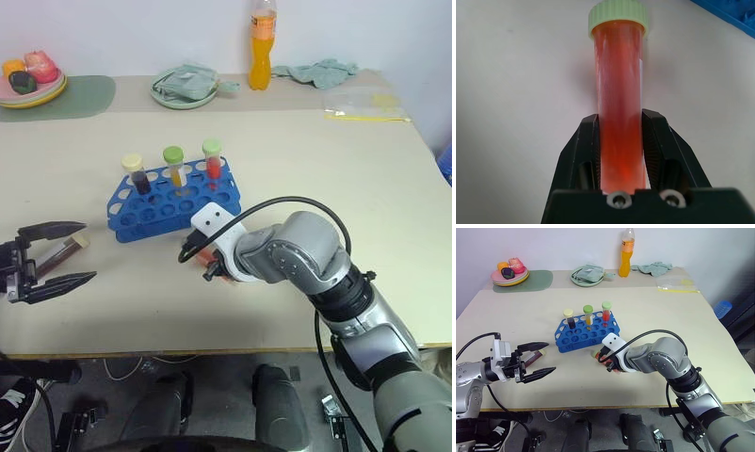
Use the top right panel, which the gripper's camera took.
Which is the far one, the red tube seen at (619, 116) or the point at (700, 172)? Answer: The red tube seen at (619, 116).
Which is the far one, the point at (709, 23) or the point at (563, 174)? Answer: The point at (709, 23).
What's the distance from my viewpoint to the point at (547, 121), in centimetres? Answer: Roughly 12.1 cm.
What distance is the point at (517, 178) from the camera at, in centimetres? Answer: Roughly 11.9 cm.
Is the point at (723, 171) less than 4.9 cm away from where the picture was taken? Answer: Nope.
